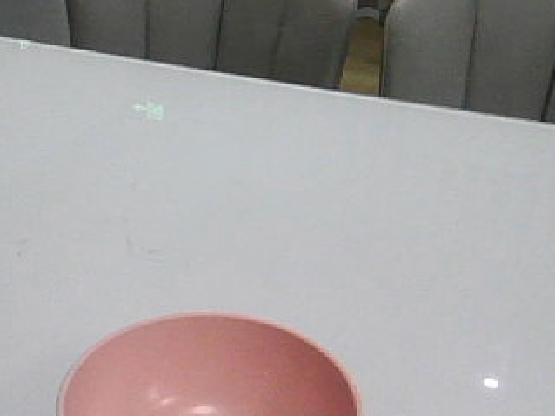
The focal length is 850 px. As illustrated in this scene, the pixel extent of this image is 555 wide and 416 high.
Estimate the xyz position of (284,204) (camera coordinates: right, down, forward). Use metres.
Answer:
(0.005, -0.003, 0.685)

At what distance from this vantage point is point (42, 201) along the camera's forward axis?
0.658m

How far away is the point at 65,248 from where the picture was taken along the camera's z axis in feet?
1.956

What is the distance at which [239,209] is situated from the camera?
0.670m

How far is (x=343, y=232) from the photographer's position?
2.134 feet

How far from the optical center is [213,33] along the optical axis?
1.449m

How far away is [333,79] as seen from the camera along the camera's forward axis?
1301 millimetres

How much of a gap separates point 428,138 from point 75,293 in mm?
412

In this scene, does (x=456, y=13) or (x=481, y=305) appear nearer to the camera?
(x=481, y=305)

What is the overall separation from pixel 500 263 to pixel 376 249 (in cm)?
8.8

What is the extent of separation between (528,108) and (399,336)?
0.859 meters

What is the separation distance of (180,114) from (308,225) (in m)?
0.244

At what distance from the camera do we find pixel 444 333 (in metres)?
0.540

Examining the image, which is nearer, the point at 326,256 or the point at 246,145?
the point at 326,256

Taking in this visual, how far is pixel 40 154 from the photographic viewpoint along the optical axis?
73.4cm

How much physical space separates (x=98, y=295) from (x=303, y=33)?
0.863 meters

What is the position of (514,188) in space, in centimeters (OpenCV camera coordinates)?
(20.0, -1.6, 74.3)

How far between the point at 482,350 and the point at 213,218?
0.230 metres

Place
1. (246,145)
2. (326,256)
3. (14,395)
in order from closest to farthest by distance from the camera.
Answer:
(14,395), (326,256), (246,145)

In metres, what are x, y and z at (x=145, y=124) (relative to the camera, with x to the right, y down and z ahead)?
(-0.126, -0.079, 0.812)

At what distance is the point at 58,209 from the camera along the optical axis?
646 mm

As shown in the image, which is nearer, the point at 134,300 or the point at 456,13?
the point at 134,300

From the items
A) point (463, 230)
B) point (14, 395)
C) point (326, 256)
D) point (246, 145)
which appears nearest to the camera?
point (14, 395)
